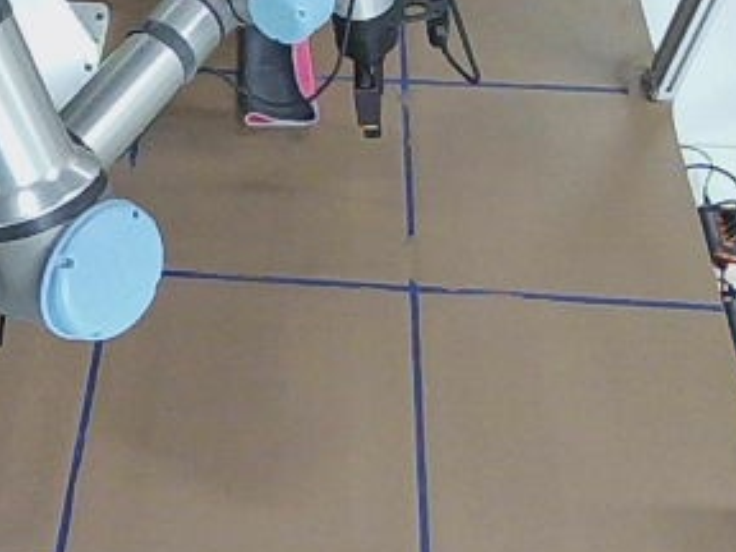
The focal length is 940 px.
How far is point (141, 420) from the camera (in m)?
1.125
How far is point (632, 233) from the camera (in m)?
1.296
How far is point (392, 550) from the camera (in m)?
1.034
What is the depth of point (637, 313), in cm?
121.7
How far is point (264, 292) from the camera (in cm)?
123.4
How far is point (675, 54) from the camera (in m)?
1.365
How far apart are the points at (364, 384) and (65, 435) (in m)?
0.366
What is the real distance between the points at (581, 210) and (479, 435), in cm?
39.8
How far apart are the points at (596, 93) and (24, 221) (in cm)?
105.7
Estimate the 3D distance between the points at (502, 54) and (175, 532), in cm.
93.4
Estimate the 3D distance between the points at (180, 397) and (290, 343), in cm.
15.7
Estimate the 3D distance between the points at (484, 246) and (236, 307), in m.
0.352
